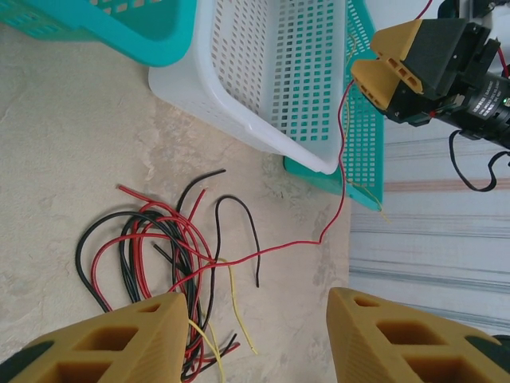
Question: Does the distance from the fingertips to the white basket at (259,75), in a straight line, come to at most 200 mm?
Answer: No

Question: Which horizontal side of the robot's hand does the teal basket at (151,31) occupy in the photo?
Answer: Left

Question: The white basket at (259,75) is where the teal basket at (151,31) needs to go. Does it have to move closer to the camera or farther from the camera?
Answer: Farther

